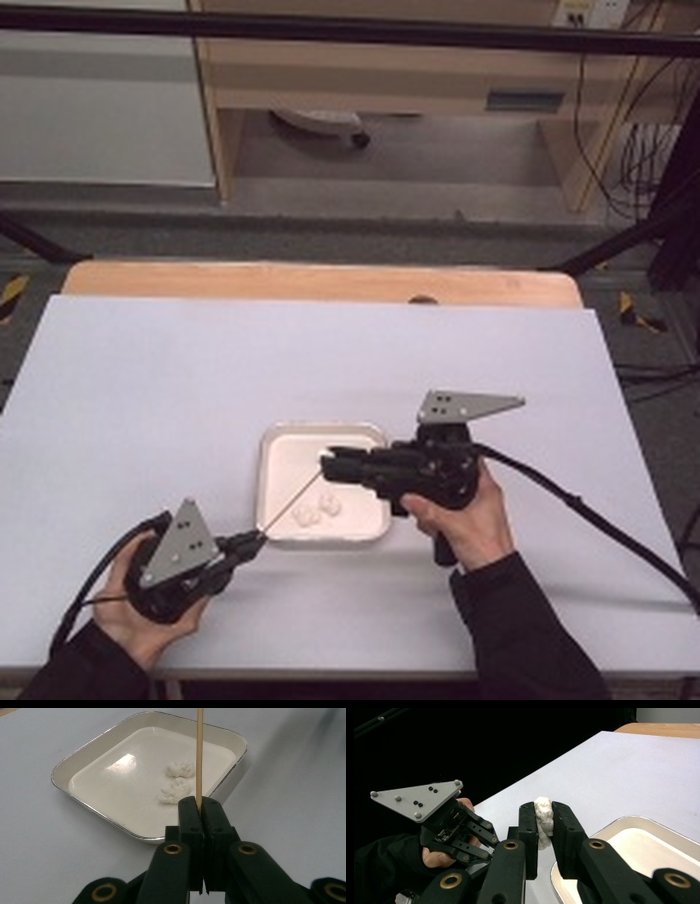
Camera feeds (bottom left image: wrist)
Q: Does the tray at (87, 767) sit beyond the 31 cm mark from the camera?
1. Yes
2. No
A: 2
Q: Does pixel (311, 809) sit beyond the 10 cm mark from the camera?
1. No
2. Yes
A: 2
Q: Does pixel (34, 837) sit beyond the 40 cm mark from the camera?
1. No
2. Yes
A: 1
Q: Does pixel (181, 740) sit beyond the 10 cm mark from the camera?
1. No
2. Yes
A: 2
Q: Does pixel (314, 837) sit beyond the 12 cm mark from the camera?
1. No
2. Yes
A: 2
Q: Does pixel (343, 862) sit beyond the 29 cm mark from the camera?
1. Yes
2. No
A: 2
